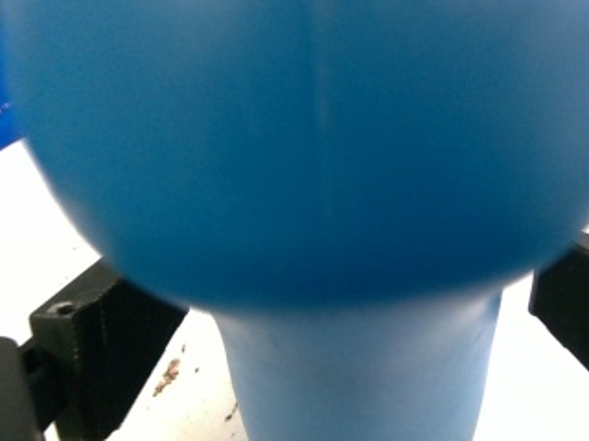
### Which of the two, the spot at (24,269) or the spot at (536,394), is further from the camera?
The spot at (24,269)

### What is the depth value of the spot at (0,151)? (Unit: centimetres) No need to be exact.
34 cm

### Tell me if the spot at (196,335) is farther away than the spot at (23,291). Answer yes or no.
No

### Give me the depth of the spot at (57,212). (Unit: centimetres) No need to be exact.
27 cm

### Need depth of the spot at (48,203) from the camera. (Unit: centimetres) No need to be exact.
28 cm

